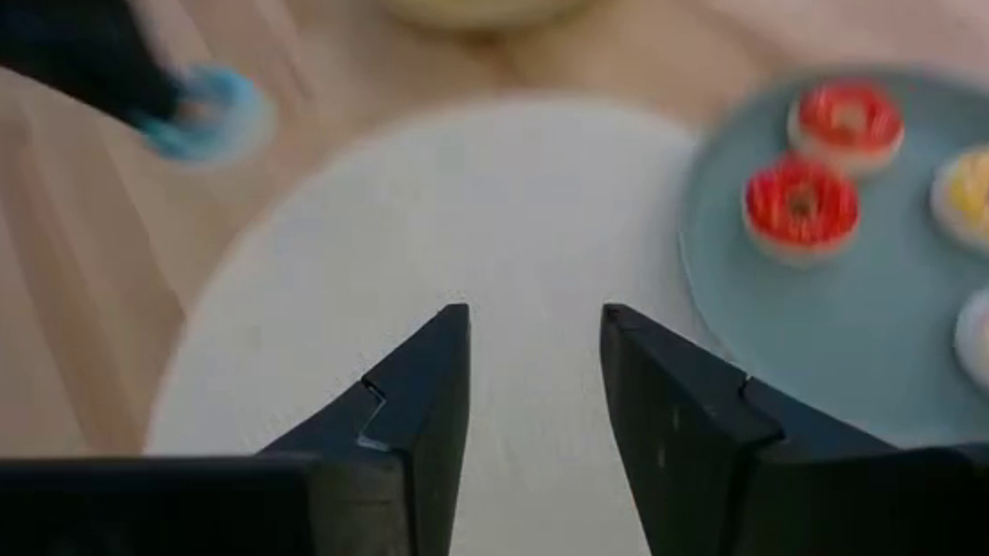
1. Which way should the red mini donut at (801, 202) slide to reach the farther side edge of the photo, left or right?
Left
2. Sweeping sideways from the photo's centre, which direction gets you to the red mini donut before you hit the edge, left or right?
Right
